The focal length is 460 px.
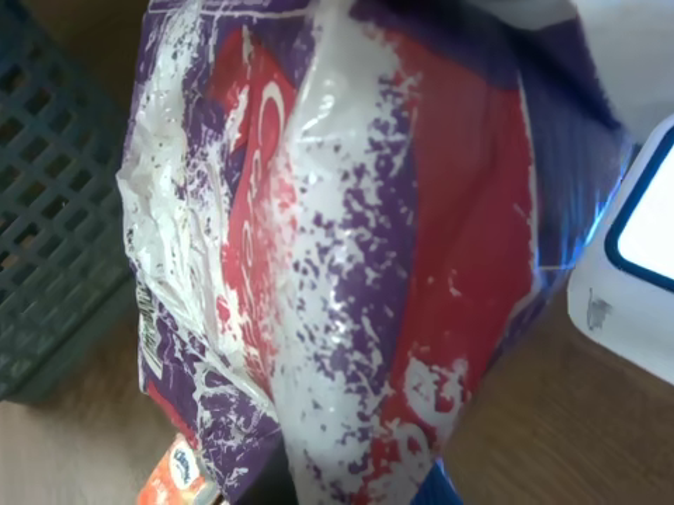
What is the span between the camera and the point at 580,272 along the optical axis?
0.798 feet

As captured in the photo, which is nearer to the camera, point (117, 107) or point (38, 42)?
point (38, 42)

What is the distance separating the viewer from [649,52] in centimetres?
26.6

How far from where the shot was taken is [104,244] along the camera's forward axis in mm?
484

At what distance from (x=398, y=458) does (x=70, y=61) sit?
1.512 feet

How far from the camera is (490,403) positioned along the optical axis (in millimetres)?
289

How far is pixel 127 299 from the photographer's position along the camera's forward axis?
0.54 m

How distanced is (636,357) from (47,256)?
0.50 meters

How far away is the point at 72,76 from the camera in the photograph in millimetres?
402

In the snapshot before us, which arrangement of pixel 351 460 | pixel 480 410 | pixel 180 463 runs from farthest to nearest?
pixel 180 463 → pixel 480 410 → pixel 351 460

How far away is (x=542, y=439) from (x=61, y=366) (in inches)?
20.55

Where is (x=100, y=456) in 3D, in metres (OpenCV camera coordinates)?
(-0.229, 0.199, 0.444)

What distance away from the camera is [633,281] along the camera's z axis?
22.1cm

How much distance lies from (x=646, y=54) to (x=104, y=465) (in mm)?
547

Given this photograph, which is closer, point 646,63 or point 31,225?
point 646,63

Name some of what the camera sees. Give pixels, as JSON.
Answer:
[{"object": "packet", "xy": [351, 240]}]

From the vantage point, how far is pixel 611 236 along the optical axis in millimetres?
233

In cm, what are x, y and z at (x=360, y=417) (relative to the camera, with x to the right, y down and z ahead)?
(0.3, 2.3, 6.4)
